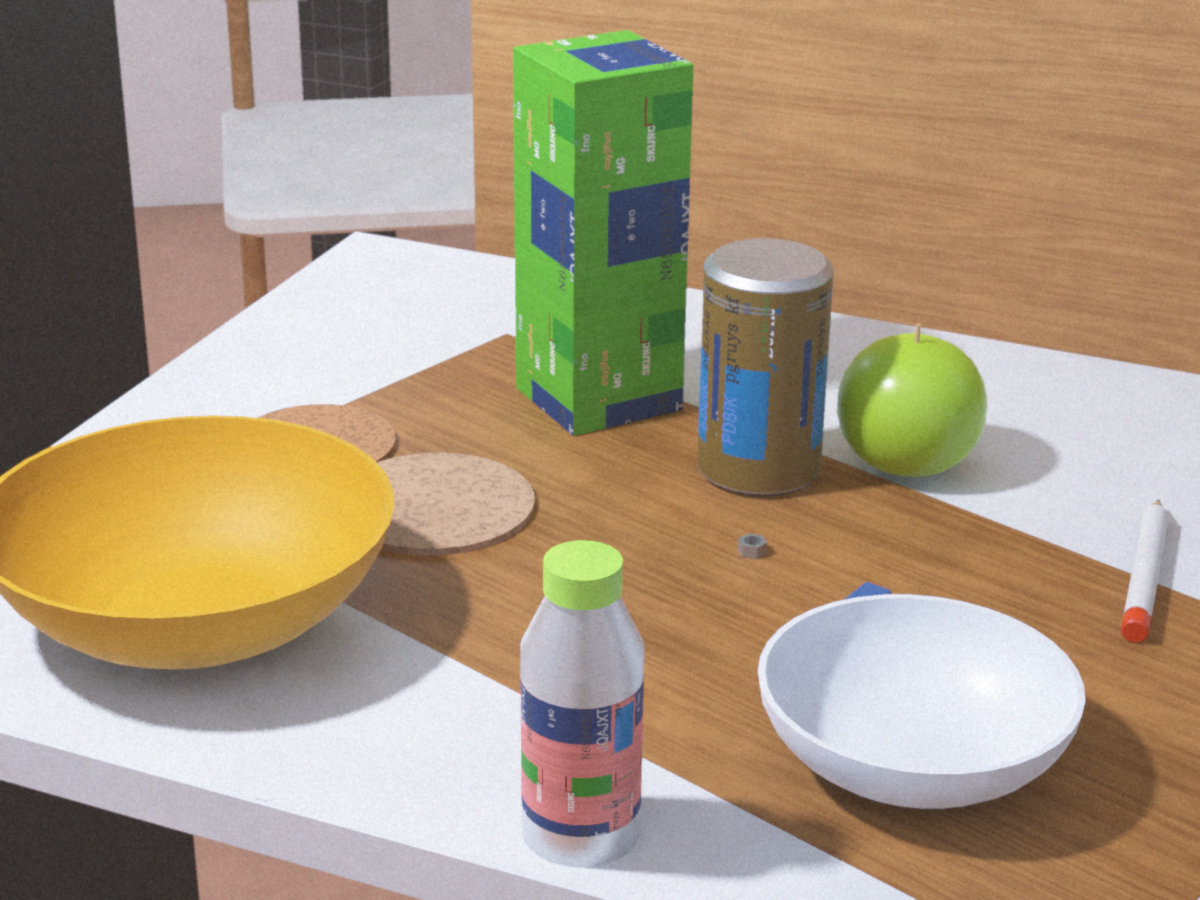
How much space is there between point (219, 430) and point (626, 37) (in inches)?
12.15

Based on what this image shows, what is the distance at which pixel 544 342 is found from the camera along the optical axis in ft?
3.90

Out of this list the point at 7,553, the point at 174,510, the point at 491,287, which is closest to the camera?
the point at 7,553

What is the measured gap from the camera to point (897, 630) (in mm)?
960

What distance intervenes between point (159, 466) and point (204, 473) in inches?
0.88

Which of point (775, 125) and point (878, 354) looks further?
point (775, 125)

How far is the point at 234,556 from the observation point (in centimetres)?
105.3

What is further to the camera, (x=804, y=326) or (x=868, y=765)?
(x=804, y=326)

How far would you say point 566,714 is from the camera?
2.681 feet

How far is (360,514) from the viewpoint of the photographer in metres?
1.03

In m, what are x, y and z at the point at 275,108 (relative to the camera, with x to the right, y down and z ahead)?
(-0.427, -0.450, 2.828)

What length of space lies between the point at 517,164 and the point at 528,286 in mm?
69

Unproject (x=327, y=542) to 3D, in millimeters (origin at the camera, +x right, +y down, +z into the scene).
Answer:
(-132, 45, 1038)

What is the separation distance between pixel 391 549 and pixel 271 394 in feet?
0.65

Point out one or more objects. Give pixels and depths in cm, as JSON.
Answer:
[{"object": "coaster", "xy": [453, 503], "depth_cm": 110.6}, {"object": "bowl", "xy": [189, 537], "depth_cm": 106.0}]

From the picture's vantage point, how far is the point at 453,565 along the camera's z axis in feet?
3.47

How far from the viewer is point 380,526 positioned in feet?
3.27

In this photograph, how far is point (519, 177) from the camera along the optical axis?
1.17 metres
